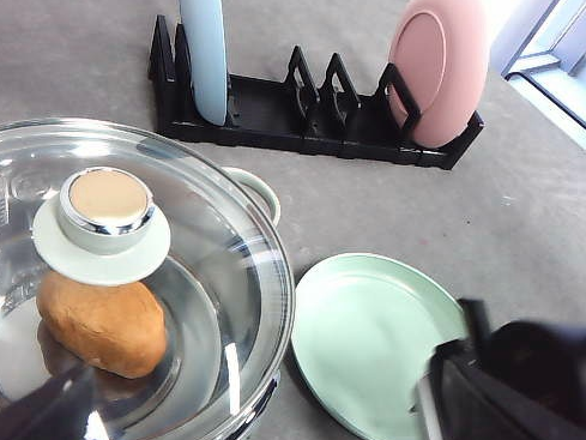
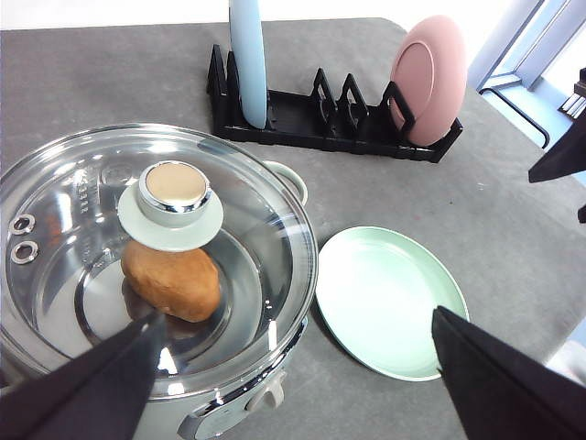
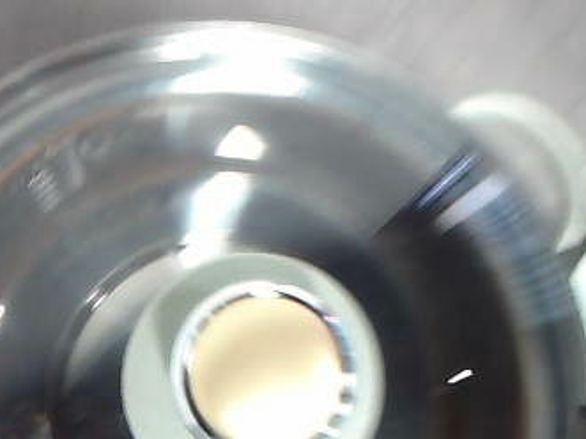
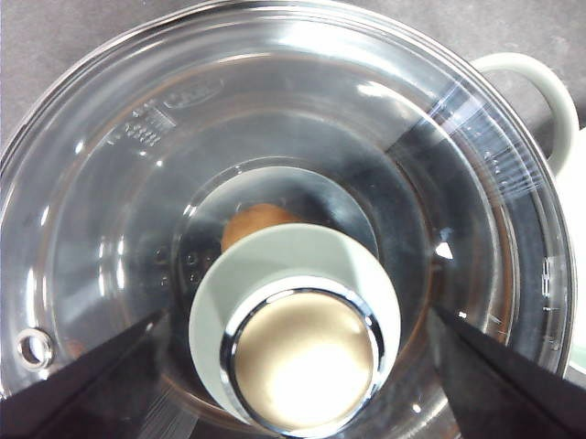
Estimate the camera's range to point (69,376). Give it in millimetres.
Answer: 86
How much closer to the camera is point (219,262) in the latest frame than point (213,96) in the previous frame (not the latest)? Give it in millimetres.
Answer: 154
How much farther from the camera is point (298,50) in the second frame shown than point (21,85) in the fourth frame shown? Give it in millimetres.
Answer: 580
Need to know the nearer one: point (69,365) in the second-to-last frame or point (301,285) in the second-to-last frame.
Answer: point (301,285) in the second-to-last frame
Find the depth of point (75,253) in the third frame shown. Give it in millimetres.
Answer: 333
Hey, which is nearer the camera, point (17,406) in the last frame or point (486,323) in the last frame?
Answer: point (17,406) in the last frame
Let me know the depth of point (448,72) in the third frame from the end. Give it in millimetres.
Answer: 614
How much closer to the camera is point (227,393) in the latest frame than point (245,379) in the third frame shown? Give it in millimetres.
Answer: 84
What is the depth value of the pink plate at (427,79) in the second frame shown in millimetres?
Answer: 650
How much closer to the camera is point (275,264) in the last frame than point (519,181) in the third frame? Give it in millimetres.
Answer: 173
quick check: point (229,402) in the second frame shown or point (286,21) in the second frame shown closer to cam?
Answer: point (229,402) in the second frame shown
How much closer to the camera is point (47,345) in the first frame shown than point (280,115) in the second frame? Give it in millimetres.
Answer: 303
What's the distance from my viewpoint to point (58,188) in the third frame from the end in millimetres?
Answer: 338
